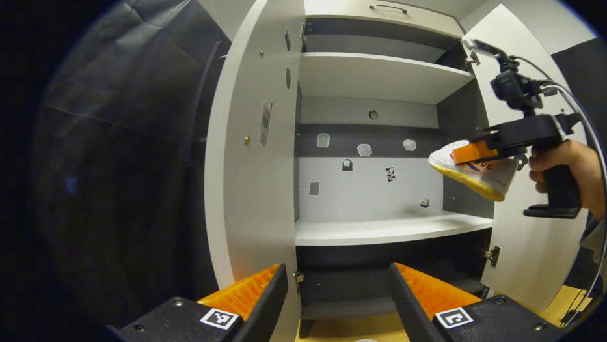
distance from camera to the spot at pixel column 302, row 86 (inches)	22.5
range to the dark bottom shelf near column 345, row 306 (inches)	13.5
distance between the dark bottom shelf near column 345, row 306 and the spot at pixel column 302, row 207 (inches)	13.8
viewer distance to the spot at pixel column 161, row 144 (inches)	21.0
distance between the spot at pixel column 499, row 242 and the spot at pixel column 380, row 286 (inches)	12.2
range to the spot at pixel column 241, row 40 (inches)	4.9
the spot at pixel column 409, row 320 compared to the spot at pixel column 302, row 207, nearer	spot at pixel column 409, row 320
